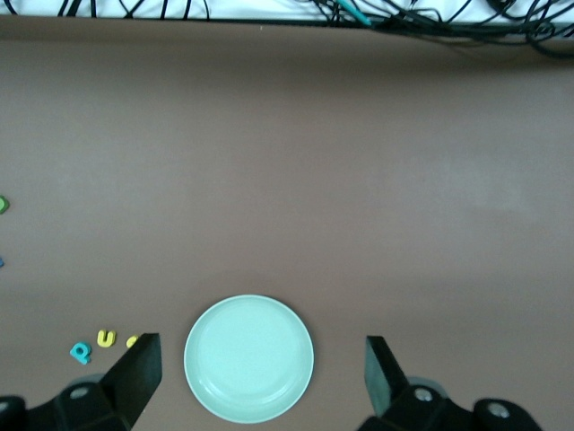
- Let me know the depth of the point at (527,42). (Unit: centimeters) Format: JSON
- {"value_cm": 57.0}
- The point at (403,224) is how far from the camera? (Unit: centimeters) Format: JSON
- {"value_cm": 56.2}
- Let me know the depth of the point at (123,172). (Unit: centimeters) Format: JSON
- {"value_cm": 54.5}
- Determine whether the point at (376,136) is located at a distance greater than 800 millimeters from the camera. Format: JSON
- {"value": false}
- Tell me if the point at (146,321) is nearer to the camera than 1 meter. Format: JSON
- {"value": true}
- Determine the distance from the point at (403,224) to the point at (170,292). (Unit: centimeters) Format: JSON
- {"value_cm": 38.8}
